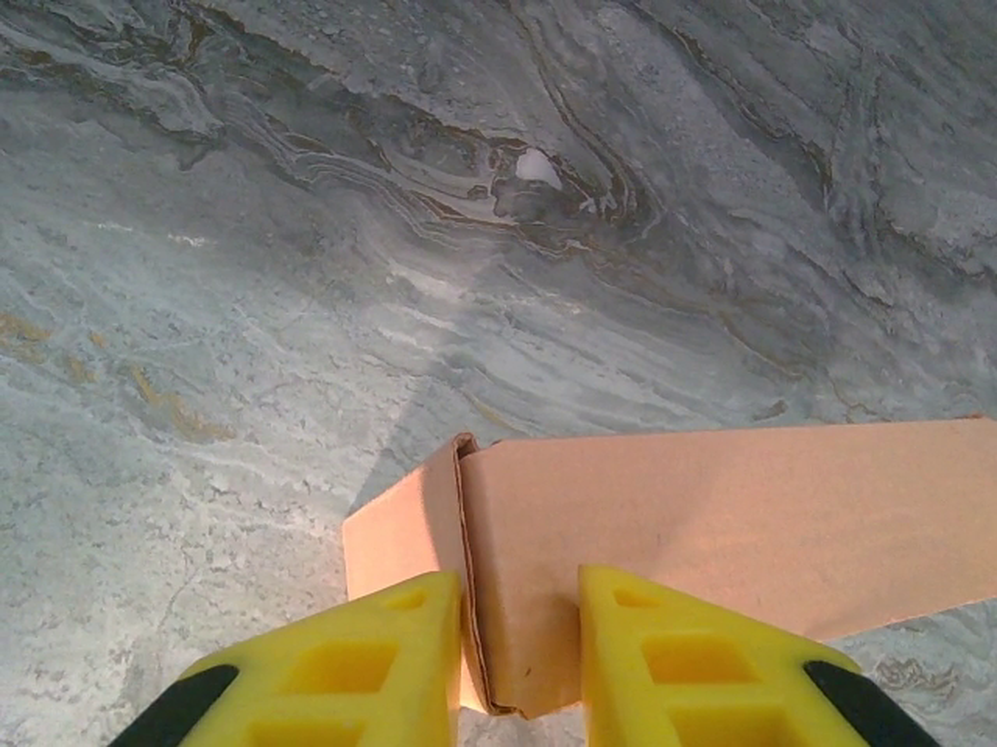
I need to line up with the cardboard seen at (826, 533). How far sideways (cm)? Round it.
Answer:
Right: 6 cm.
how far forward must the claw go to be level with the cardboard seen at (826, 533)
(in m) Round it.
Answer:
0.03 m.
